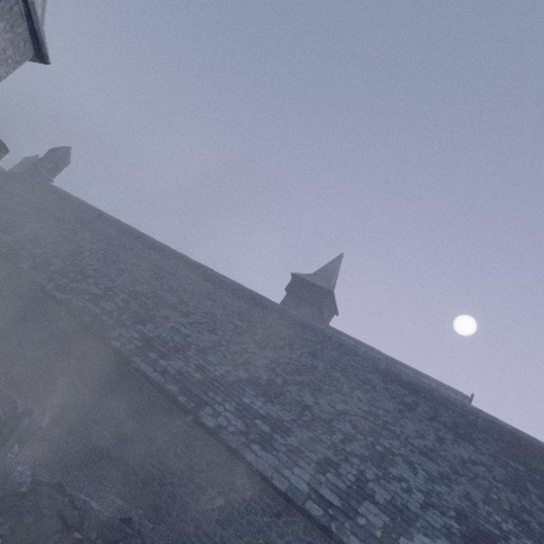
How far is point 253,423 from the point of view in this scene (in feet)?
38.1

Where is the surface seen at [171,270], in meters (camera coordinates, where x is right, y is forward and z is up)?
(-5.86, 21.74, 0.07)

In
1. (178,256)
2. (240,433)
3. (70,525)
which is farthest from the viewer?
(178,256)

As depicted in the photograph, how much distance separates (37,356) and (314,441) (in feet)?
35.7

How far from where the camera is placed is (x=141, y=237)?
25.6m

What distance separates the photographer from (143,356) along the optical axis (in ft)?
43.6

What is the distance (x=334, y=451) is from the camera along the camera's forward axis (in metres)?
11.4

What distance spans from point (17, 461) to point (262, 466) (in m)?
5.74

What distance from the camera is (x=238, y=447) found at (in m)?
10.6

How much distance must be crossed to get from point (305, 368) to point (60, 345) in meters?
9.52

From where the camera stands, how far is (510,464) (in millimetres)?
12685

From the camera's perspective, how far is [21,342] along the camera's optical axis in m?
15.0

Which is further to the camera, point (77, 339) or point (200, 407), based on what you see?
point (77, 339)

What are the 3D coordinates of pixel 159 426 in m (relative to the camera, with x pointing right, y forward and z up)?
(-3.47, 11.61, -4.75)

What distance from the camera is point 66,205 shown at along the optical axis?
92.1ft

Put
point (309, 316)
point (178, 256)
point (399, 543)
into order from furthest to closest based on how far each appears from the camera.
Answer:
point (309, 316), point (178, 256), point (399, 543)

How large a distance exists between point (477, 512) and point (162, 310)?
1303 centimetres

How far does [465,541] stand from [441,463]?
8.19ft

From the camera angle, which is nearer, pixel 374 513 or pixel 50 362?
pixel 374 513

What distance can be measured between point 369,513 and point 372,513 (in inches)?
2.5

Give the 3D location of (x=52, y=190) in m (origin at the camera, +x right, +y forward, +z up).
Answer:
(-18.46, 30.99, 6.83)

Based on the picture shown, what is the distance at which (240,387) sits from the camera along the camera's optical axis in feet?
42.7

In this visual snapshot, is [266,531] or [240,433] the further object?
[240,433]
